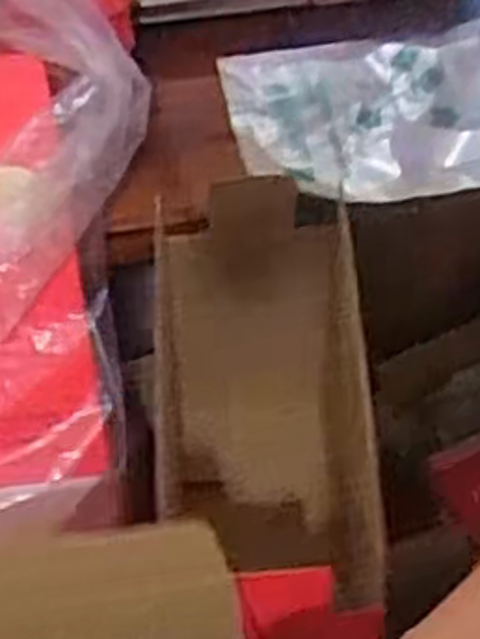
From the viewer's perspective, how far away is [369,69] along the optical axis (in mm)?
1072

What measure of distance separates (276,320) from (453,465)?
0.40 meters

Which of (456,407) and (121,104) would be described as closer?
(121,104)

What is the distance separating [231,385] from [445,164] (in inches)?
11.23

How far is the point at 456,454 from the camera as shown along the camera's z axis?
1.37 metres

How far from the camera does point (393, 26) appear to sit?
1.08m

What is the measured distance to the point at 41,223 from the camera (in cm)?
87.2

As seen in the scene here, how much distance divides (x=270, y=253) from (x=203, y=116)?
0.489 feet

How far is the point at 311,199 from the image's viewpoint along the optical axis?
985mm

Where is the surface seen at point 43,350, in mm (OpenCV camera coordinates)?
(-160, 25, 937)

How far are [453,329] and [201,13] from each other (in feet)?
1.75

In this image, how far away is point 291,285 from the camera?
1.06m

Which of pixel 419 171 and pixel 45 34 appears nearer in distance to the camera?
pixel 45 34

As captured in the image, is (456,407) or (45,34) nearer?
(45,34)

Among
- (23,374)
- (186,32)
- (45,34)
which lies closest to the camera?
(45,34)

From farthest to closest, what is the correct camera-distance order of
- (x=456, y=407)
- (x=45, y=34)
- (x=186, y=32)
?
(x=456, y=407)
(x=186, y=32)
(x=45, y=34)

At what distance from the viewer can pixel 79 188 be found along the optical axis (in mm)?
868

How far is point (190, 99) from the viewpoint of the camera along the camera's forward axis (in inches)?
42.48

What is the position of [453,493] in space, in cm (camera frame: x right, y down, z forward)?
(24.7, 20.3, 134.7)

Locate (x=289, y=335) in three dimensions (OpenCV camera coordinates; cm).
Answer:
(4.6, 1.6, 109.7)

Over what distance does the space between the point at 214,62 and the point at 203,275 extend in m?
0.21

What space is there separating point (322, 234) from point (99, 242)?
19.3cm

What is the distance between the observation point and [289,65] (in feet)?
3.52
